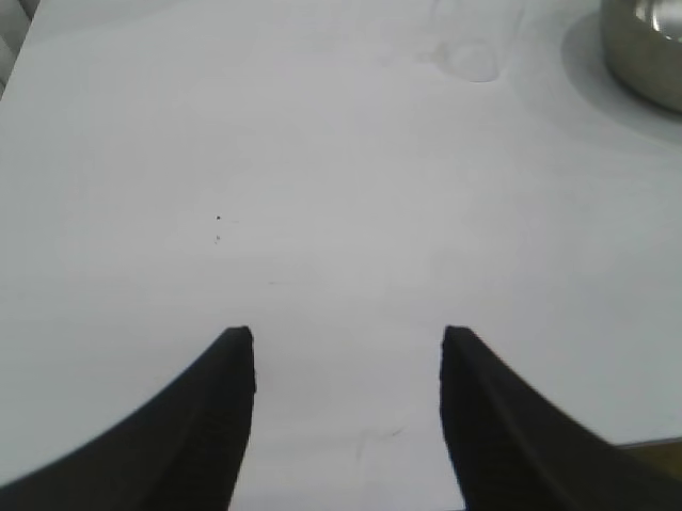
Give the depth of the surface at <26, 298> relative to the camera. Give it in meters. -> The surface at <26, 298> lies at roughly 0.406 m from the camera.
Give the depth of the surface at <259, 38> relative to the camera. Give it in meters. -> The surface at <259, 38> lies at roughly 0.568 m from the camera.
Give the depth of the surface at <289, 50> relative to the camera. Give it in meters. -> The surface at <289, 50> lies at roughly 0.555 m from the camera.
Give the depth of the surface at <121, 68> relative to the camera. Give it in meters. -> The surface at <121, 68> lies at roughly 0.544 m from the camera.
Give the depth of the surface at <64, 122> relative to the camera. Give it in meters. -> The surface at <64, 122> lies at roughly 0.505 m from the camera.
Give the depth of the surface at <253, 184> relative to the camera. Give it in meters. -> The surface at <253, 184> lies at roughly 0.460 m from the camera.
